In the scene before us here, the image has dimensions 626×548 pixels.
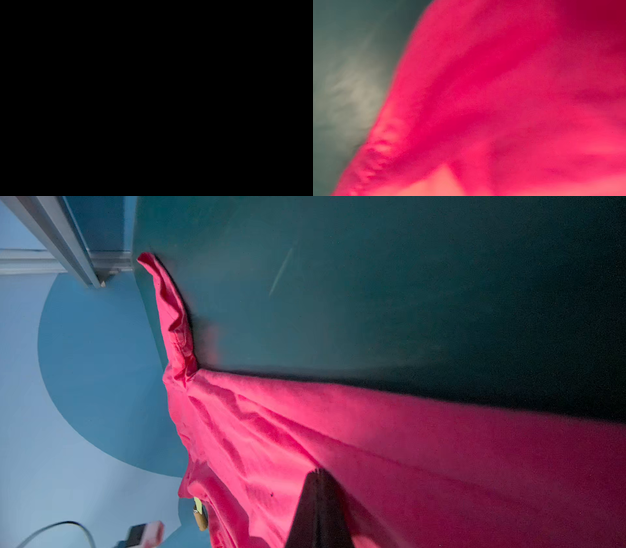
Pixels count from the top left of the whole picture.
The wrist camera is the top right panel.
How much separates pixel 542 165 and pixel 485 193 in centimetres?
3.2

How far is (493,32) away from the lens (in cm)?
8.7

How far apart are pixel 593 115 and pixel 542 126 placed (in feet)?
0.076

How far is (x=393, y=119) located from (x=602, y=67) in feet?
0.310

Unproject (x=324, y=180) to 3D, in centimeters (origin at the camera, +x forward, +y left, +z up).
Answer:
(10.6, 7.5, -4.0)

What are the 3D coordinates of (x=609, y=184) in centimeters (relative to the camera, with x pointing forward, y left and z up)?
(10.4, -7.4, -4.2)

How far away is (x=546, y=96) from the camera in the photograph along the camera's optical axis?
9.4 centimetres

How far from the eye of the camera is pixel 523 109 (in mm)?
96

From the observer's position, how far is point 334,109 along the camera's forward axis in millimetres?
96

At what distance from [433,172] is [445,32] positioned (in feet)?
0.197

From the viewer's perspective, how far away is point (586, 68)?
9.1 centimetres

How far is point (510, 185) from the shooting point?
0.102 meters

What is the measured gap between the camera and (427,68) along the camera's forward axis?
0.091 m

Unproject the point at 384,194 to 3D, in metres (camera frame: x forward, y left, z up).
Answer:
(0.102, 0.043, -0.046)

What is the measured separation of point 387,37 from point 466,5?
0.110 feet

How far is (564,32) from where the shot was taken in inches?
3.45

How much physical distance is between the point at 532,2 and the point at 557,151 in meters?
0.064

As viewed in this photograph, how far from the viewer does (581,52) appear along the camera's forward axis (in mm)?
90
